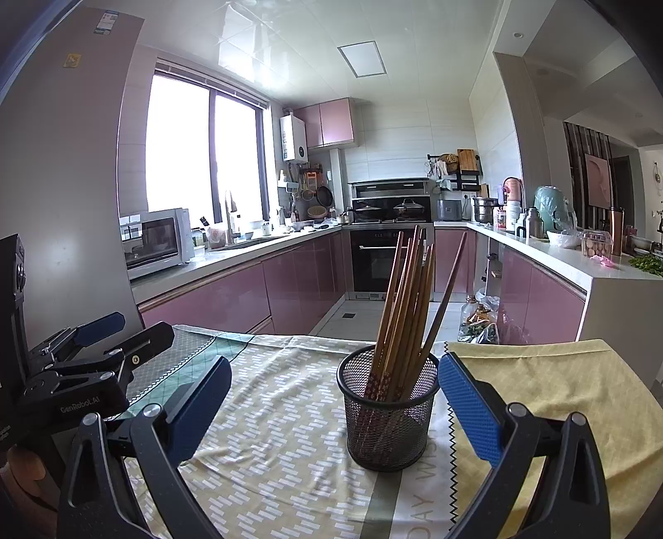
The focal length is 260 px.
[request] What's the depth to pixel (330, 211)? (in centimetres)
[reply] 294.0 cm.
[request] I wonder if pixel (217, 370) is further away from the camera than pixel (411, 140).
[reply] No.
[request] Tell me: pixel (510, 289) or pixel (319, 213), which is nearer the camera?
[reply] Pixel (510, 289).
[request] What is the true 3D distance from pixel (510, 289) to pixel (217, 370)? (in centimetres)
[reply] 135.0 cm.
